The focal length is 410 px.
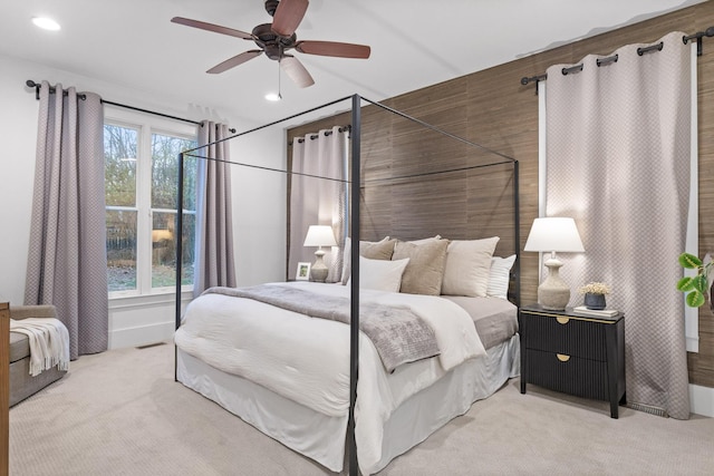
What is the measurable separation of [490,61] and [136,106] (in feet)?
11.3

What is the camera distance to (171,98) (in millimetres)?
4422

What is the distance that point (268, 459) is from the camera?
6.67 feet

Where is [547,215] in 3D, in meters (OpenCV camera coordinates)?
(1.45, -0.17, 3.15)

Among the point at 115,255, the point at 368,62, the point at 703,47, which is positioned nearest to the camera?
the point at 703,47

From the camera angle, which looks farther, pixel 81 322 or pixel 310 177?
pixel 310 177

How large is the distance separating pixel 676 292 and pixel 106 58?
14.9 ft

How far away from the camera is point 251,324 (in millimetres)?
2365

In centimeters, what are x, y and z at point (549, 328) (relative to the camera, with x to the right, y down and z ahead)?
(128, 60, 274)

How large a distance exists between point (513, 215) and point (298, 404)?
7.59 ft

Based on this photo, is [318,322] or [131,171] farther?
[131,171]

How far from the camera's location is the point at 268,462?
2014mm

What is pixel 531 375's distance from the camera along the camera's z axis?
2824 mm

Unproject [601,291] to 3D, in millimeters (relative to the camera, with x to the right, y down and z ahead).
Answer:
(1589, 348, 2680)

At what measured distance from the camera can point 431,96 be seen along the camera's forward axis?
13.0 feet

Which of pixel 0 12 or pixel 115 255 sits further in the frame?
pixel 115 255

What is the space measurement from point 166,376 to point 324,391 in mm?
1945

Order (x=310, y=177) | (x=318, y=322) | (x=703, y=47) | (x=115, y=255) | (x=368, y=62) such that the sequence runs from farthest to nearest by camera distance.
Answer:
(x=310, y=177) > (x=115, y=255) > (x=368, y=62) > (x=703, y=47) > (x=318, y=322)

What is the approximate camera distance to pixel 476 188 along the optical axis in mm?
3646

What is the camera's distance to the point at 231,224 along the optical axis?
4.78 metres

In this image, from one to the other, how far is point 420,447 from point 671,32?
2975 millimetres

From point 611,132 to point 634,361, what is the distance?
156 cm

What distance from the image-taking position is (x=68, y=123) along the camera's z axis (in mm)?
3656
